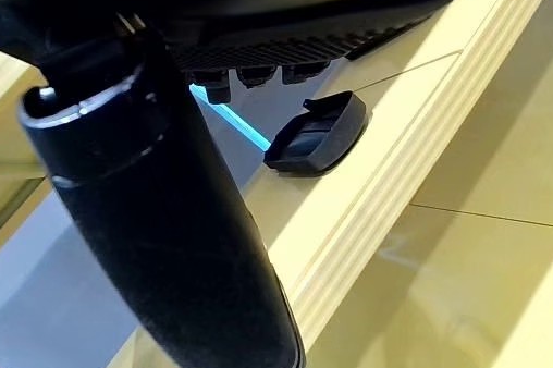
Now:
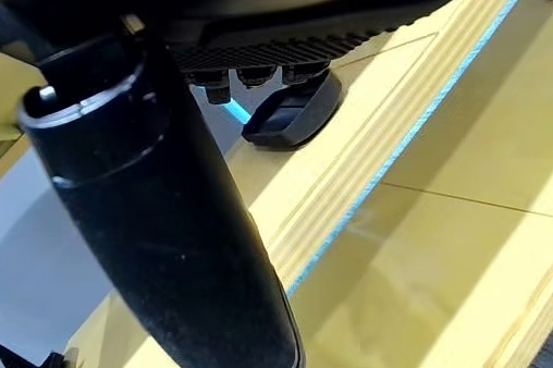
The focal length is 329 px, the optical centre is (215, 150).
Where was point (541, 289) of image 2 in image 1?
out of view
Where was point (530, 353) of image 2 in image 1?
out of view
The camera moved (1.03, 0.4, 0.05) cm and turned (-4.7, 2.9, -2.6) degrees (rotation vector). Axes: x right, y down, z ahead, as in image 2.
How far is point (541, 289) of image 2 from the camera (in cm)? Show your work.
In image 1: out of view, so can't triangulate
Estimated depth ≈ 46.4 cm
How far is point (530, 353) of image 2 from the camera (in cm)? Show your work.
In image 1: out of view, so can't triangulate
Estimated depth ≈ 43.9 cm
